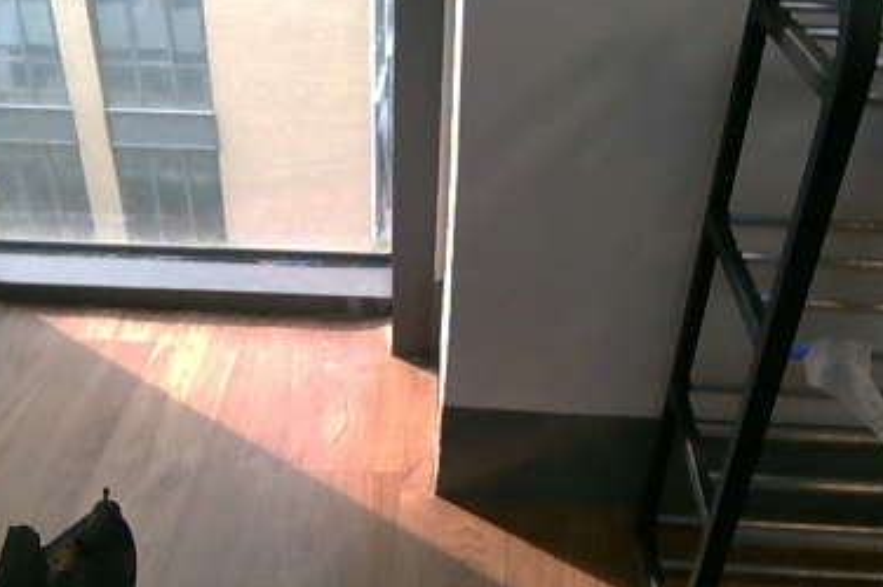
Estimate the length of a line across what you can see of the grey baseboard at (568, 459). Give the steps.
Actual span ≈ 17.5 cm
Opposite edges: (439, 452), (647, 464)
Span in pixels = √((647 − 439)² + (464 − 452)²) = 208 px
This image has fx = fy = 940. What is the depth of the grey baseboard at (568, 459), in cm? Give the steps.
Depth = focal length × actual span / span in pixels = 940 × 17.5 / 208 = 79.1 cm
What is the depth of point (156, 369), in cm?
102.7
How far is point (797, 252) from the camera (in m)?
0.42
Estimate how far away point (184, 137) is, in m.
1.10
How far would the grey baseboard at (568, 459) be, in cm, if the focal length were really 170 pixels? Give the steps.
Depth = focal length × actual span / span in pixels = 170 × 17.5 / 208 = 14.3 cm
